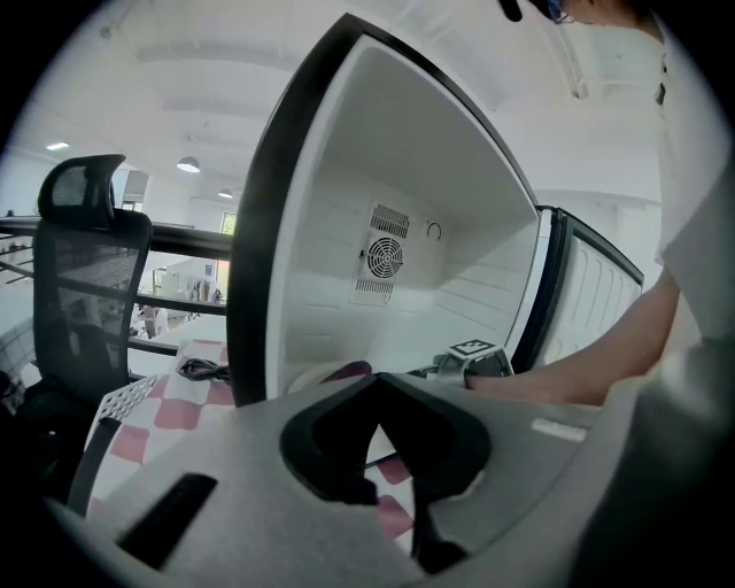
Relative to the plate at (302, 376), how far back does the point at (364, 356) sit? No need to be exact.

Approximately 4 inches

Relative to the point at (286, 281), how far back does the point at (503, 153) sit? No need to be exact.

Approximately 2 inches

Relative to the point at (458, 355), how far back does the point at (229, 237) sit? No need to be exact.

Approximately 9 inches

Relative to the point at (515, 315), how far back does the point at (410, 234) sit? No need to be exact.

Approximately 4 inches

